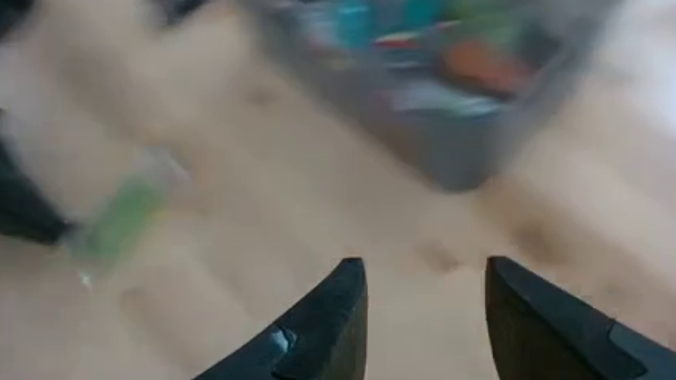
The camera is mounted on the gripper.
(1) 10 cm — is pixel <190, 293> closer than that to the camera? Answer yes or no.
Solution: No
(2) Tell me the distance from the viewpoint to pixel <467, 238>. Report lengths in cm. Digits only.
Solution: 24.7
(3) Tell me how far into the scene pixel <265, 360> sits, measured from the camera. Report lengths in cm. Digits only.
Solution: 6.4
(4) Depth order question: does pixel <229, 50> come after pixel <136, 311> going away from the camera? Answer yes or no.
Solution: Yes
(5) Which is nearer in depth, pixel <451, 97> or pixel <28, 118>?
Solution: pixel <451, 97>
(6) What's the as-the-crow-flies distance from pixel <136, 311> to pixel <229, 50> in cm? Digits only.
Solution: 16.5
